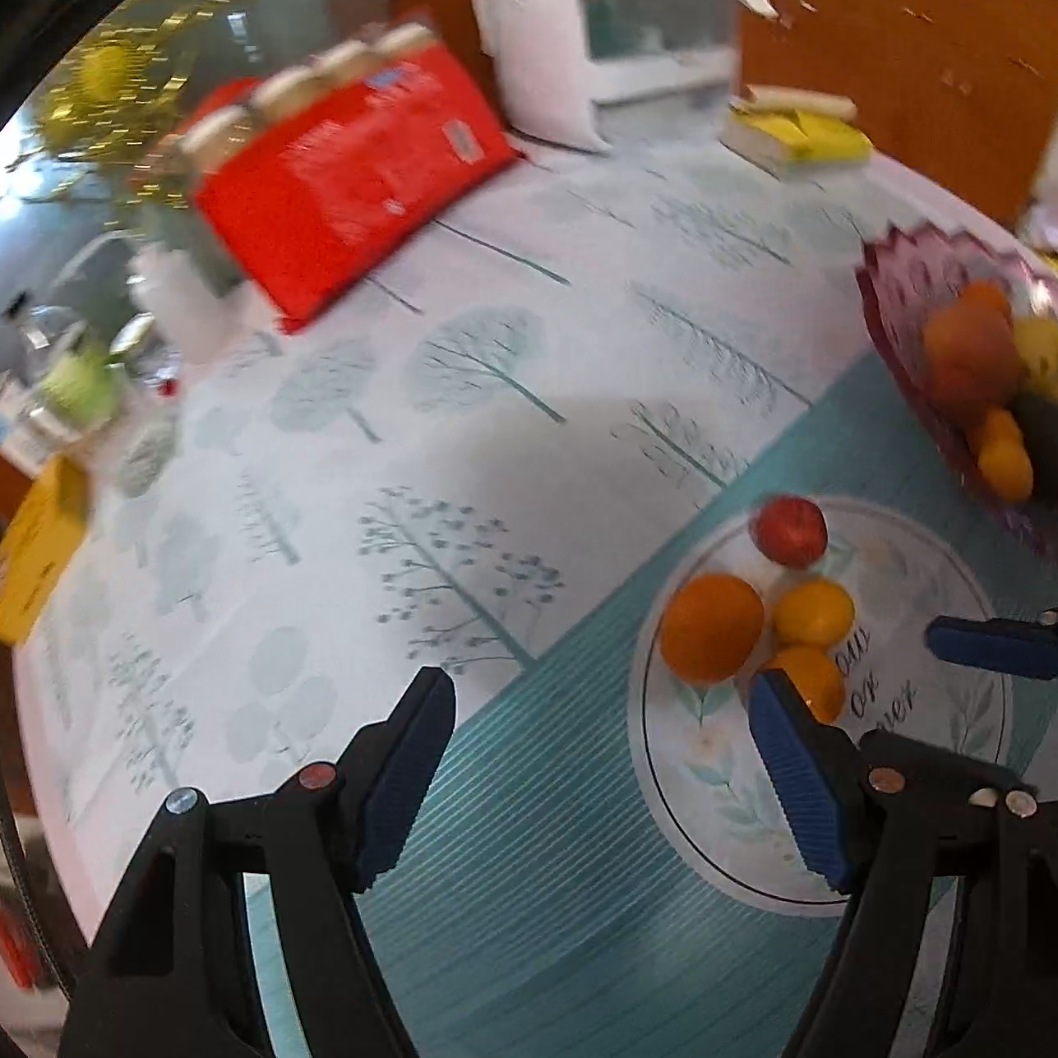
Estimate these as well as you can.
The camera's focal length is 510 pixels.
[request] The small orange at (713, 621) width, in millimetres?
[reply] 38 mm
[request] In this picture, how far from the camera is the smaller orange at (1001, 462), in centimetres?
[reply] 19.1 cm
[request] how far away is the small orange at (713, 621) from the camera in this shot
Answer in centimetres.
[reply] 18.3 cm
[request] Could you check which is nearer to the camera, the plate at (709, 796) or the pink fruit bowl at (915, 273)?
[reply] The plate
